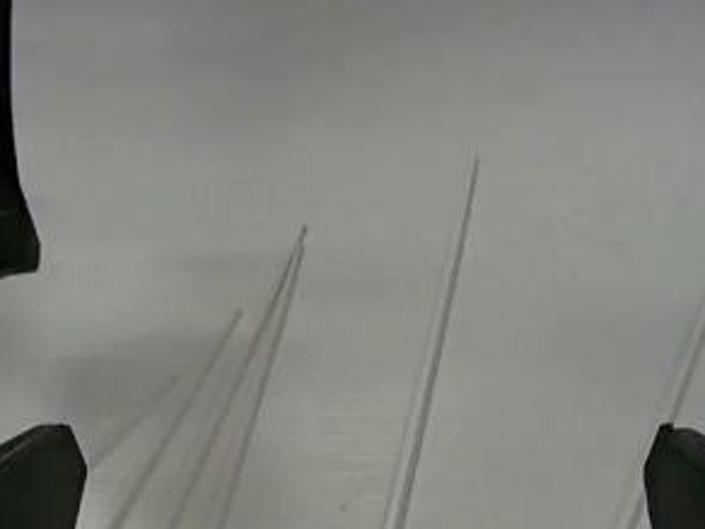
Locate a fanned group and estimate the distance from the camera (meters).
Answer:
(196, 474), 0.428 meters

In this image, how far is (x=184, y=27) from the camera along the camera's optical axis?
1.832 ft

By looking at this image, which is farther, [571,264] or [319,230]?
[319,230]

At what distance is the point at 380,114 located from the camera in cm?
50.7

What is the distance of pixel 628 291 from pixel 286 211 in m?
0.173

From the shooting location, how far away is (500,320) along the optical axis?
441 mm

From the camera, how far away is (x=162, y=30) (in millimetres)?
561

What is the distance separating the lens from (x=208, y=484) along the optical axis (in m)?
0.425

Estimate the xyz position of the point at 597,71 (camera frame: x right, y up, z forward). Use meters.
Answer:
(0.128, 0.100, 0.500)

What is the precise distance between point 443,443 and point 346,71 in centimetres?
21.8

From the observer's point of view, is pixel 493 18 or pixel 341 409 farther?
pixel 493 18

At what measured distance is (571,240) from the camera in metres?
0.455

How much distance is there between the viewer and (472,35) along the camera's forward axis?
524mm

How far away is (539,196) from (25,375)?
267 mm

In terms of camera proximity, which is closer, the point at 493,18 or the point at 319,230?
the point at 319,230

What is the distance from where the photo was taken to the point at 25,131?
541 mm

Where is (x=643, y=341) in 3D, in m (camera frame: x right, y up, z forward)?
(0.131, -0.035, 0.425)

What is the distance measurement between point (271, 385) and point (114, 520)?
0.306 feet
